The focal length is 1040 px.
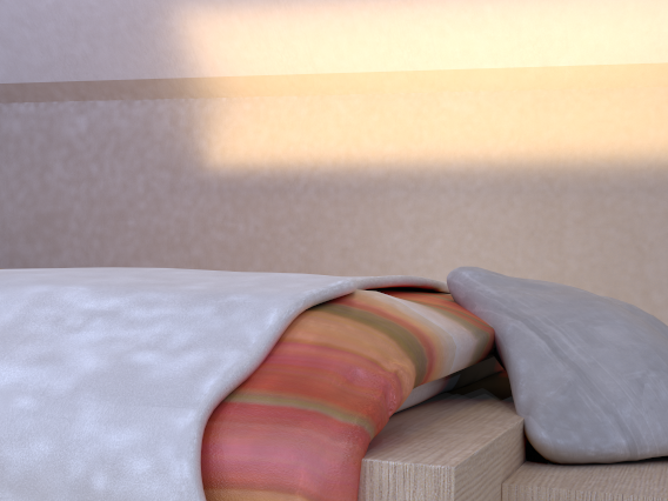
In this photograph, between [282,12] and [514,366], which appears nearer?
[514,366]

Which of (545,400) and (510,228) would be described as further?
(510,228)

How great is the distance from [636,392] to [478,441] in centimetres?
31

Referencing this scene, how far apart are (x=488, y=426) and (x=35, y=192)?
12.9 feet

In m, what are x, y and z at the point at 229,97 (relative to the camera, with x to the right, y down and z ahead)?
(-0.43, -0.63, 4.41)

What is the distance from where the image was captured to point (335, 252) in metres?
4.23

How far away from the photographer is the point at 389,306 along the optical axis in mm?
1186

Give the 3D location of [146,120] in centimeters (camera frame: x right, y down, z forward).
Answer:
(-80, -55, 455)

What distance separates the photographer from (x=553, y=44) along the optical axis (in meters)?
3.82

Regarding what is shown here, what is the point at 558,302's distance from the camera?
144 cm

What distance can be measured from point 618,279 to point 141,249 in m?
2.01

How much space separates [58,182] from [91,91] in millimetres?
432

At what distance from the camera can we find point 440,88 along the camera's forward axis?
4.09m

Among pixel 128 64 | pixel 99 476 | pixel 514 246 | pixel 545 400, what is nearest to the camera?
pixel 99 476

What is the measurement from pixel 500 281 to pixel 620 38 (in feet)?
8.03

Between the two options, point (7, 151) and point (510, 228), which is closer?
point (510, 228)

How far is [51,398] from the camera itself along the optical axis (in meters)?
0.98

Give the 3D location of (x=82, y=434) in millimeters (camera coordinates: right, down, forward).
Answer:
(-226, 166, 945)

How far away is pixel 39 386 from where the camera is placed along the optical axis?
3.28 ft

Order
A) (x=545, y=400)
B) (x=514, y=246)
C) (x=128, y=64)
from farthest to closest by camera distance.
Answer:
(x=128, y=64) → (x=514, y=246) → (x=545, y=400)

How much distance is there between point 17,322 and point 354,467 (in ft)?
1.41

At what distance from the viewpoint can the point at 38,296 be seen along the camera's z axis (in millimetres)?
1150

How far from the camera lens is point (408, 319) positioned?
116 centimetres
